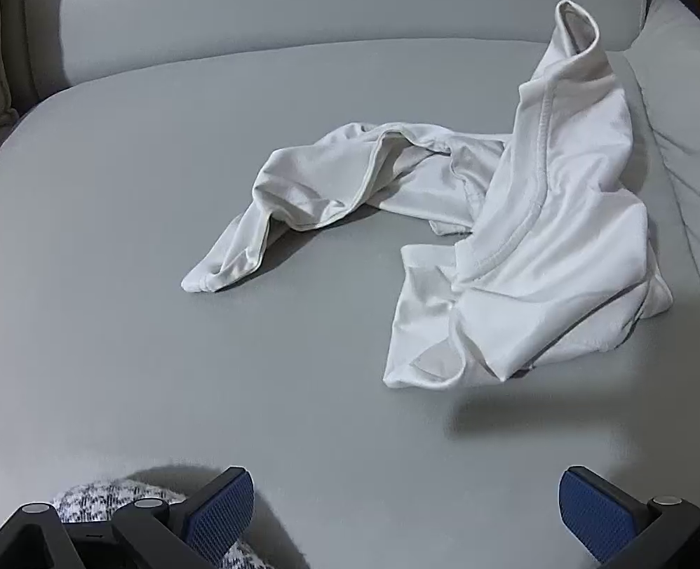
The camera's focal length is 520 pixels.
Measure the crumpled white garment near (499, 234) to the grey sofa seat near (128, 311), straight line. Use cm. 27.0 centimetres
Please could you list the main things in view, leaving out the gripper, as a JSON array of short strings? ["grey sofa", "white garment", "black and white patterned fabric item"]
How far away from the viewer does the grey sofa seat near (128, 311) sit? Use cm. 36.5 centimetres
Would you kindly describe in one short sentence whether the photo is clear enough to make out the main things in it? Yes, the photo is reasonably clear, though fine detail is a little soft.
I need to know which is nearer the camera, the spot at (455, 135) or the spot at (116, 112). The spot at (455, 135)
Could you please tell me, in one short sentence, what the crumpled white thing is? It looks like a piece of clothing made of soft white fabric.
